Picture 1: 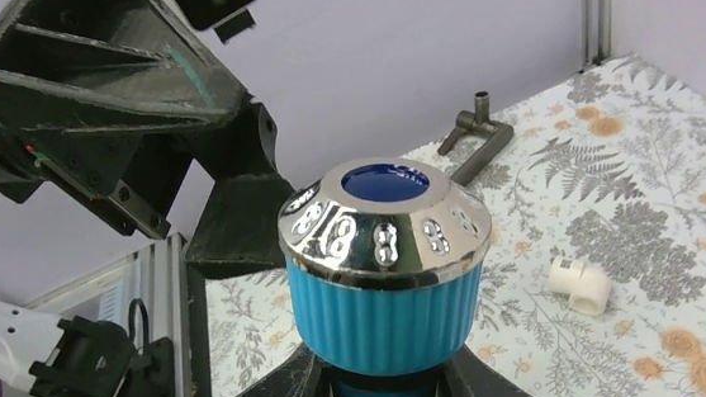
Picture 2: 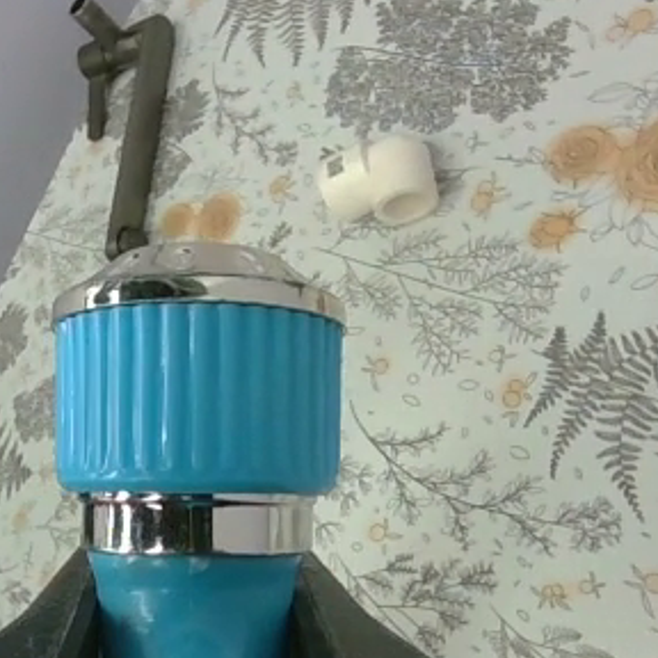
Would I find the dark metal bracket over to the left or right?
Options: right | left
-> left
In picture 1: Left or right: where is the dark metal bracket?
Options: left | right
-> right
